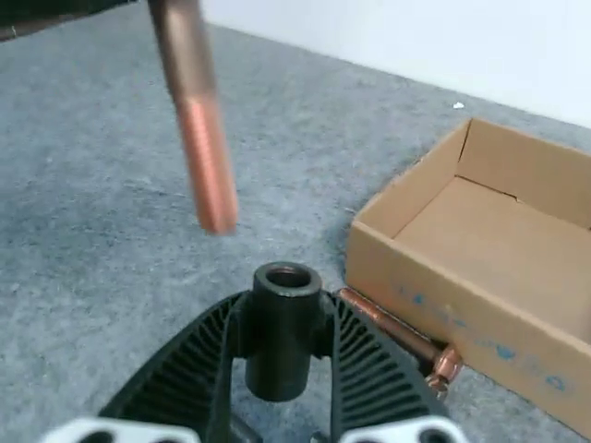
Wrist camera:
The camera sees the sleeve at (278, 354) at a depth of 4.6 in.
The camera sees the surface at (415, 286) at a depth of 8.2 in.
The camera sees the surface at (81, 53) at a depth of 20.7 in.
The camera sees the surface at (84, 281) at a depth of 10.1 in.
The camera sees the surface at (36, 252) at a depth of 10.9 in.
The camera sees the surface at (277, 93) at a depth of 17.5 in.
